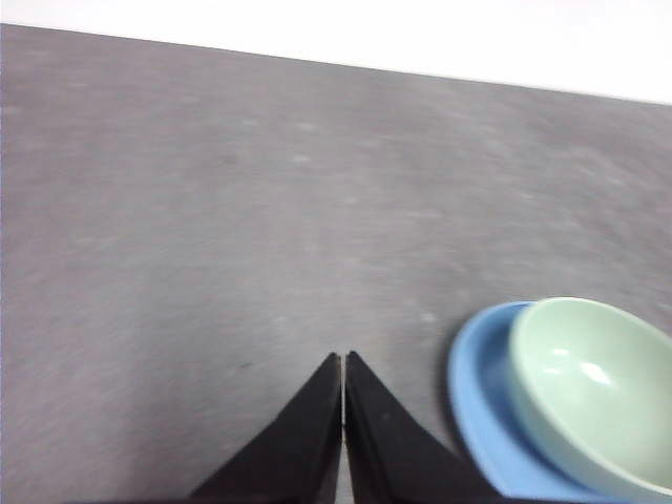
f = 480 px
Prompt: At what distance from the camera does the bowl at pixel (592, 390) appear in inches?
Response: 13.9

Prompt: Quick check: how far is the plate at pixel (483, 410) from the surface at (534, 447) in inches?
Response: 1.5

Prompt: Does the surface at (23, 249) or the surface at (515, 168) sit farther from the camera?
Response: surface at (515, 168)

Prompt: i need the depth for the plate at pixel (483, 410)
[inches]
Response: 12.9

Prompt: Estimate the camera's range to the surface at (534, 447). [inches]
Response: 12.4

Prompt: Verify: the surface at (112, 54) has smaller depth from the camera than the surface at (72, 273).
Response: No.

